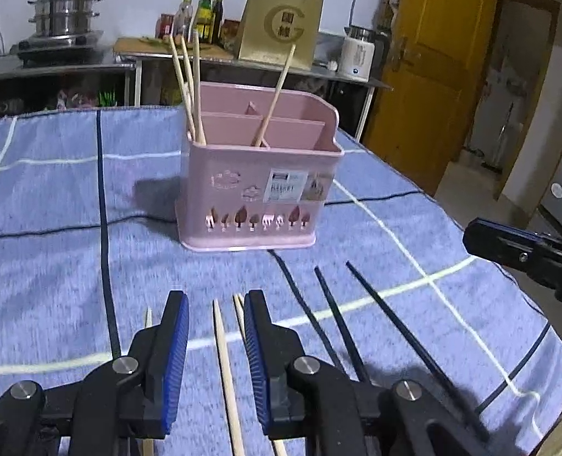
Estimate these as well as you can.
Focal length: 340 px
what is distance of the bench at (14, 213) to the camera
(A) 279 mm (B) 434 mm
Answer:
A
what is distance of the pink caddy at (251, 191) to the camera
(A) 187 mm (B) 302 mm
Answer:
B
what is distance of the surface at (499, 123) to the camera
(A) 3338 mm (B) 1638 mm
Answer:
A
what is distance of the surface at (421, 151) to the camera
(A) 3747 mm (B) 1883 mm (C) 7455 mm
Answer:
B
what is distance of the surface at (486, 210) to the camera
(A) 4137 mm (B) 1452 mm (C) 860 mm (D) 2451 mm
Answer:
D
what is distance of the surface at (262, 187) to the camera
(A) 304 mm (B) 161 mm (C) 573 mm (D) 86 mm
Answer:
A
